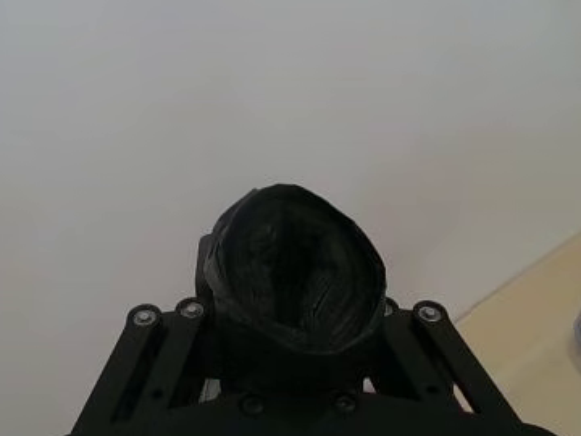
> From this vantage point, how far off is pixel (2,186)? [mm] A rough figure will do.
Around 304 millimeters.
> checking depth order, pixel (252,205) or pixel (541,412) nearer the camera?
It looks like pixel (252,205) is nearer.
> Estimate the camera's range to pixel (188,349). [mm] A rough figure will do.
Roughly 143 millimeters.
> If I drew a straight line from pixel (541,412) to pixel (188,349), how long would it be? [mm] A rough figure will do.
It comes to 442 millimeters.
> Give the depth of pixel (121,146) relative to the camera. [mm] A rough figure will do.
Estimated at 339 millimeters.
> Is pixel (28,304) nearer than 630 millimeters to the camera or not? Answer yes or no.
yes
